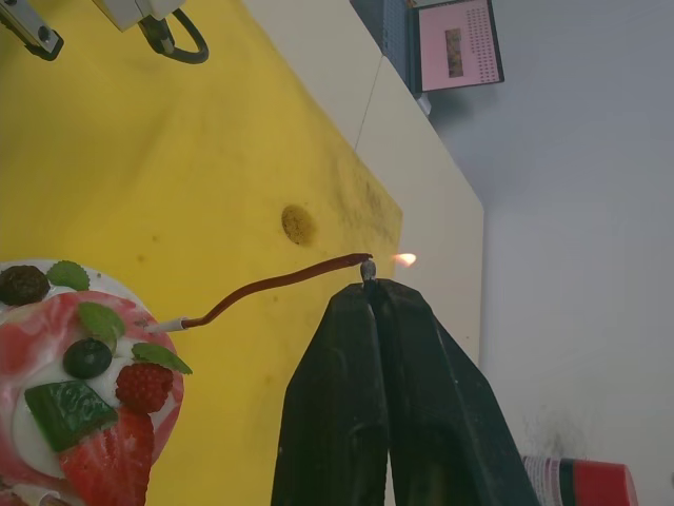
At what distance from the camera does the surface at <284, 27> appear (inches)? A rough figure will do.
The z-distance from the camera to the surface at <284, 27> is 18in.
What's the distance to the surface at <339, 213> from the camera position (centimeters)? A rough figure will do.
Measured from the camera, the surface at <339, 213> is 44cm away.
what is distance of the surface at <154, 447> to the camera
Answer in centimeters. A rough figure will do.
Seen from the camera, the surface at <154, 447> lies at a depth of 16cm.
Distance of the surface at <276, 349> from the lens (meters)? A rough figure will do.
In camera coordinates, the surface at <276, 349> has a depth of 0.33m.
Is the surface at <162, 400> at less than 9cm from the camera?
No
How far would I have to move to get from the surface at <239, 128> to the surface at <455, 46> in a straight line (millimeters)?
Taking depth into account, the surface at <239, 128> and the surface at <455, 46> are 1034mm apart.
